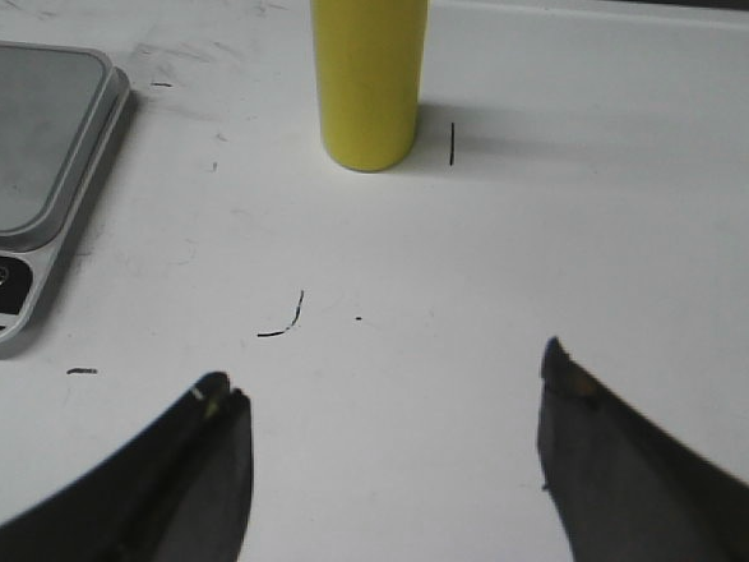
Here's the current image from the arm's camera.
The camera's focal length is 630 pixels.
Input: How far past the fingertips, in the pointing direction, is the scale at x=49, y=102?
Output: 0.290 metres
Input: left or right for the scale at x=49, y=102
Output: left
